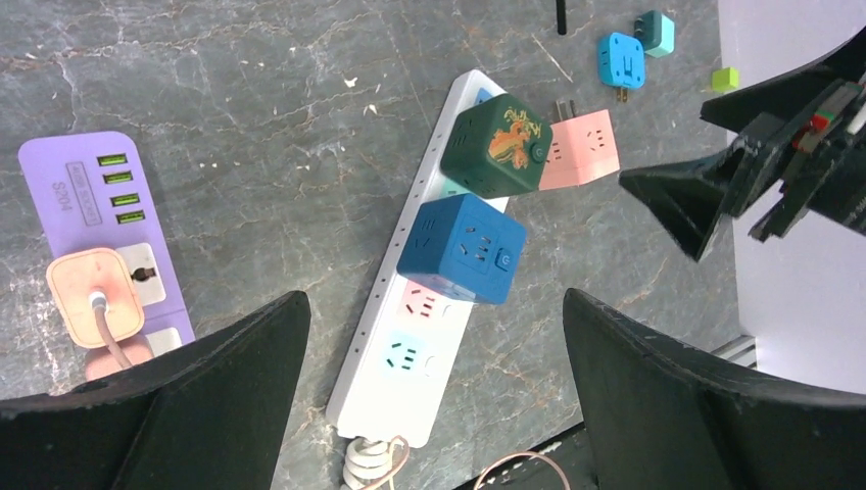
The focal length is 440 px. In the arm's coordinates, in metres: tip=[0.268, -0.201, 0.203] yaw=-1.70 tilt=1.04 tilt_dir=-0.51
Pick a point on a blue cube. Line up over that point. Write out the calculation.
Blue cube: at (464, 242)
Where the gripper would land: (290, 284)
Error right in the picture ≈ 0.087 m
Error up in the picture ≈ 0.027 m
Picture right, in the arm's axes = (cos(yaw), sin(yaw)) = (cos(-1.70), sin(-1.70)) = (-0.129, -0.992)
Picture up, in the arm's axes = (-sin(yaw), cos(yaw)) = (0.992, -0.129)
Move = error right × picture right + error up × picture up = 0.087 × (-0.129, -0.992) + 0.027 × (0.992, -0.129) = (0.016, -0.090) m
Goal = tip + move = (0.268, -0.201) + (0.016, -0.090) = (0.284, -0.291) m
Length of the move = √(0.016² + (-0.090)²) = 0.091 m
Lined up before the move (within 0.02 m)? 0.091 ≥ 0.02, so no
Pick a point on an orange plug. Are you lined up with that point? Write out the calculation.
Orange plug: at (91, 271)
Where the gripper would land: (290, 284)
Error right in the picture ≈ -0.103 m
Error up in the picture ≈ 0.012 m
Picture right, in the arm's axes = (cos(yaw), sin(yaw)) = (cos(-1.70), sin(-1.70)) = (-0.129, -0.992)
Picture up, in the arm's axes = (-sin(yaw), cos(yaw)) = (0.992, -0.129)
Move = error right × picture right + error up × picture up = -0.103 × (-0.129, -0.992) + 0.012 × (0.992, -0.129) = (0.025, 0.101) m
Goal = tip + move = (0.268, -0.201) + (0.025, 0.101) = (0.293, -0.100) m
Length of the move = √(0.025² + 0.101²) = 0.104 m
Lined up (within 0.02 m)? 0.104 ≥ 0.02, so no
